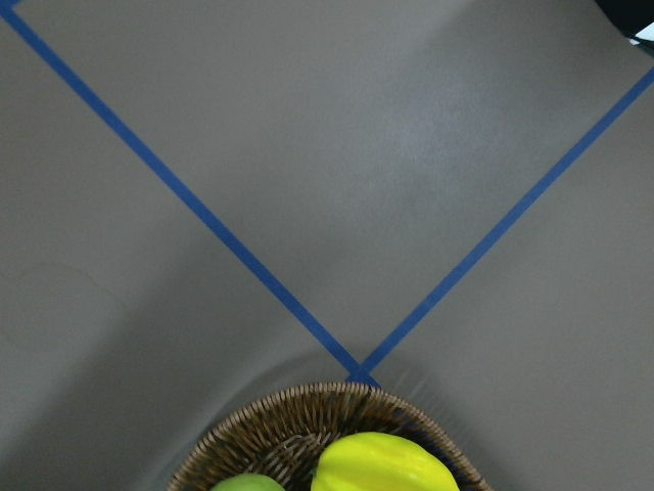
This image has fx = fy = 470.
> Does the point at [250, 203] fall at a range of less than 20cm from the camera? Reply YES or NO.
NO
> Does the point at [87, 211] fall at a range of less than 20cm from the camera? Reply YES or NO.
NO
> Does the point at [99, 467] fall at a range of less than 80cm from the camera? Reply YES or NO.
YES
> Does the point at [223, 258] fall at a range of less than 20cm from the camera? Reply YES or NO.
NO
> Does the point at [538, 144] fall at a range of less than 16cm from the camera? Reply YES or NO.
NO
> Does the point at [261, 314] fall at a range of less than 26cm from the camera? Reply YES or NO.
NO
